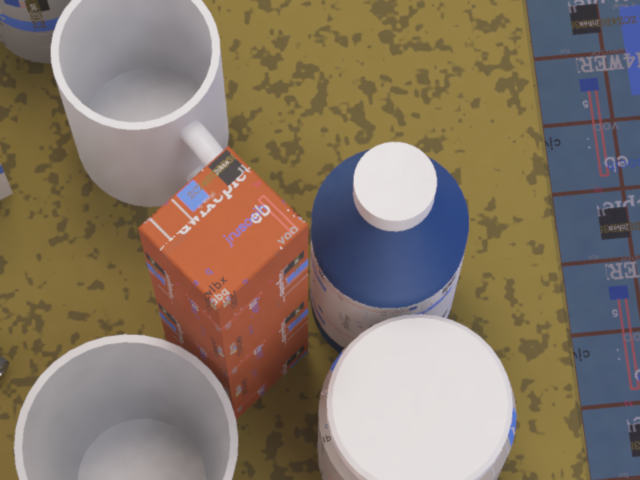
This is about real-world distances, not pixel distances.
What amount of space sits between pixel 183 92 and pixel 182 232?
0.220 metres

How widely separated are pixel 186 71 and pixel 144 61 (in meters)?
0.019

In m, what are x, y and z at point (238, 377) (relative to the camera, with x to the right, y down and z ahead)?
(-0.032, 0.055, 0.861)

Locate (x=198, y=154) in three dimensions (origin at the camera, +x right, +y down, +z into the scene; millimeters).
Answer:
(-49, -34, 870)

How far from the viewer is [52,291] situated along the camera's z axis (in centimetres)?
94.2

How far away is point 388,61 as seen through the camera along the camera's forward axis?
97.3 cm

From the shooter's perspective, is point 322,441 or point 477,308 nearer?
point 322,441

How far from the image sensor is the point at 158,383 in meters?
0.882

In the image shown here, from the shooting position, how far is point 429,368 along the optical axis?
83.0cm

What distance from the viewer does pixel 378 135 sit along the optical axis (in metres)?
0.963

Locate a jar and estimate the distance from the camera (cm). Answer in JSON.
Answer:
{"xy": [415, 405], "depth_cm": 82.5}

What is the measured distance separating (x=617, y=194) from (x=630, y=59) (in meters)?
0.118

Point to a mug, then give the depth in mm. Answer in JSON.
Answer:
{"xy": [141, 84], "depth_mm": 965}

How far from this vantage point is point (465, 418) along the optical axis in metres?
0.824

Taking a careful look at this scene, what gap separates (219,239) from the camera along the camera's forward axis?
29.64 inches

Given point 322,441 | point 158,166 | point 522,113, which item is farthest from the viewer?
point 522,113

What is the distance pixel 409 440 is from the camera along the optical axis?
821 mm

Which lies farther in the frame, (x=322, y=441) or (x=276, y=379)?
(x=276, y=379)

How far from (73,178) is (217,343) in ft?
0.588
